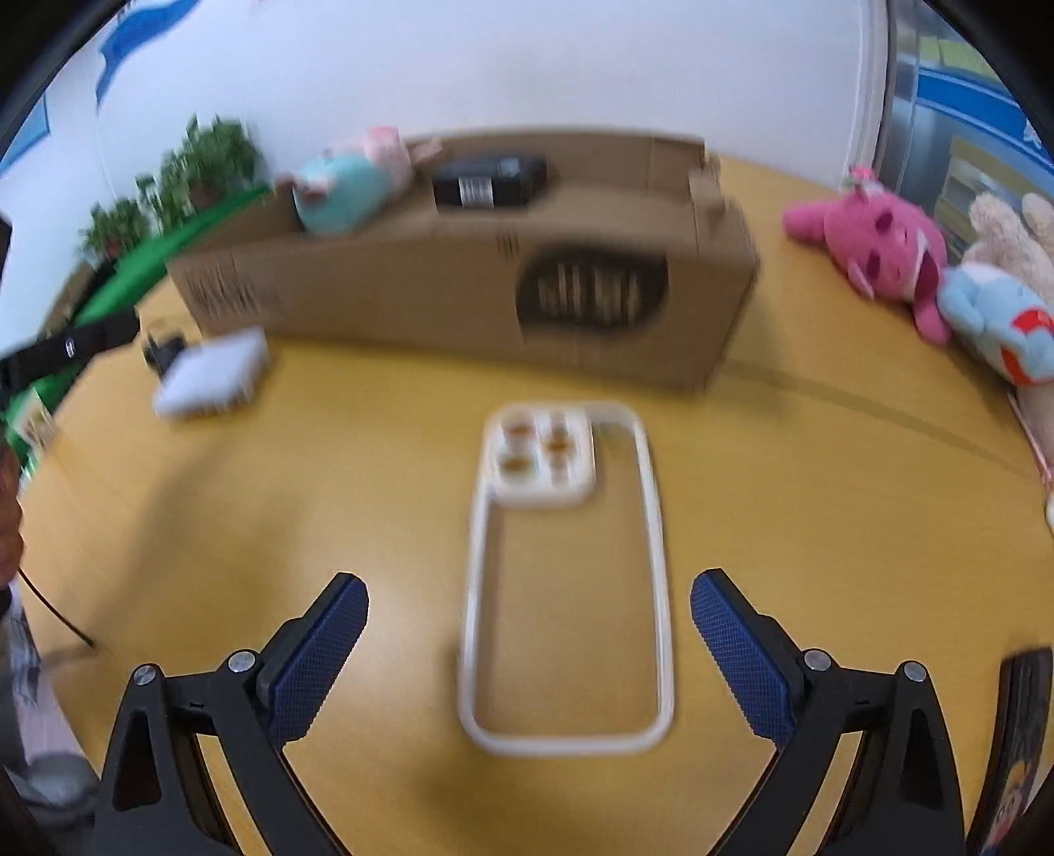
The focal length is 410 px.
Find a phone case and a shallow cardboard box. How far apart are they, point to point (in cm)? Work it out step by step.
Phone case: at (565, 643), depth ~ 14.1 cm
Shallow cardboard box: at (627, 272), depth ~ 15.4 cm
Difference across the image ~ 15.0 cm
Depth difference = 15.4 - 14.1 = 1.3 cm
Distance = sqrt(difference across the image**2 + depth difference**2) = sqrt(15.0**2 + 1.3**2) = 15.1 cm
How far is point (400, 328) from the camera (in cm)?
22.2
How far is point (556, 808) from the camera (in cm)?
10.3
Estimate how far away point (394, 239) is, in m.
0.167
